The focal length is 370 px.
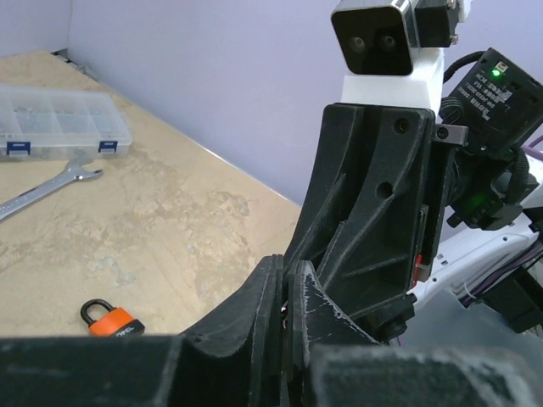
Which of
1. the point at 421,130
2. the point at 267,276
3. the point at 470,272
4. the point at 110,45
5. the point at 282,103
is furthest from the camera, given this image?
the point at 110,45

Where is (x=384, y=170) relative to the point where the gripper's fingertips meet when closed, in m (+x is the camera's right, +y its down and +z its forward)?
(0.048, -0.042, 0.024)

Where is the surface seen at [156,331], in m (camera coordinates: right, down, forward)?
(-0.143, 0.162, 0.472)

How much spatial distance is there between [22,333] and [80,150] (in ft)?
0.97

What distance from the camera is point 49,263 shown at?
0.48 metres

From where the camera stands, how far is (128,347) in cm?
3.4

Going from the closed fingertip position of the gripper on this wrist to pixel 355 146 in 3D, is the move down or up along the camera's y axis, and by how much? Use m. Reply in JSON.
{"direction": "up", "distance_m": 0.056}

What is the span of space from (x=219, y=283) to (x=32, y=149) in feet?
1.10

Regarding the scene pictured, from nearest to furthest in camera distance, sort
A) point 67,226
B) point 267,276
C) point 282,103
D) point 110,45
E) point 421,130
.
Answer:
point 267,276
point 421,130
point 67,226
point 282,103
point 110,45

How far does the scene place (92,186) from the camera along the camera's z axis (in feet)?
1.95

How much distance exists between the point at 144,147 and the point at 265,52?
28.9 centimetres

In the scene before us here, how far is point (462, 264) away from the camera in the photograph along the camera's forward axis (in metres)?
0.46

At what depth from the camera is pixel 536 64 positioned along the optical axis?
0.55m

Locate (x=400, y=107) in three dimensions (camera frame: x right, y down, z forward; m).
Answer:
(0.066, -0.049, 0.180)

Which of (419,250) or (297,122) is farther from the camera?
(297,122)

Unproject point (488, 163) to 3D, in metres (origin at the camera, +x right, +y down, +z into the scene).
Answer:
(0.166, -0.031, 0.263)

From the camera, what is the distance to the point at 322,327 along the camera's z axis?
3.07 inches

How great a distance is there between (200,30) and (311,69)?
231mm

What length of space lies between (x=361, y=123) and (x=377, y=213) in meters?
0.05

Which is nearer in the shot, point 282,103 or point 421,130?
point 421,130

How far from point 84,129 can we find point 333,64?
0.43m

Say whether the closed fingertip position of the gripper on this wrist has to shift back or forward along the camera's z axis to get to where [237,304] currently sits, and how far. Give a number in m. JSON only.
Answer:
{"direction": "back", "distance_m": 0.054}

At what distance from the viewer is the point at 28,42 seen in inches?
29.83

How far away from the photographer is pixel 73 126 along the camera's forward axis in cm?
61.3

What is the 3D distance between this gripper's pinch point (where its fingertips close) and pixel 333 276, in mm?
26

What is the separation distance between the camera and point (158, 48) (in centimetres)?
77.0
